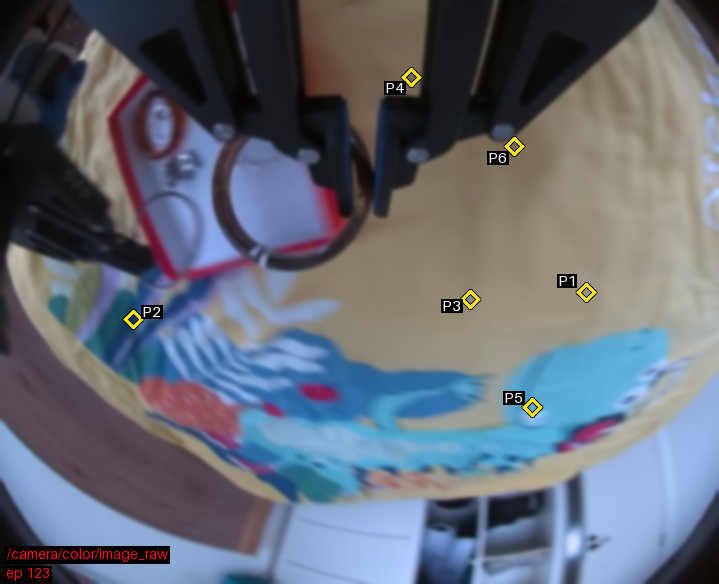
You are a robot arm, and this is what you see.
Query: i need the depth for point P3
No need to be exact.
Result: 10 in
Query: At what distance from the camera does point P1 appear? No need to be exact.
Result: 8 in
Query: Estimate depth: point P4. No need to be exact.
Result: 6 in
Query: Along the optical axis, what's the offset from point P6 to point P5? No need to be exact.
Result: 7 in
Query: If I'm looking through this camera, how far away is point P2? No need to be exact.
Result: 14 in
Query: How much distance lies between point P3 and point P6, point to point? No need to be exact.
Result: 6 in
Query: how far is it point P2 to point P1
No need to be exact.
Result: 25 in
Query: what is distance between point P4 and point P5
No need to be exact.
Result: 18 in
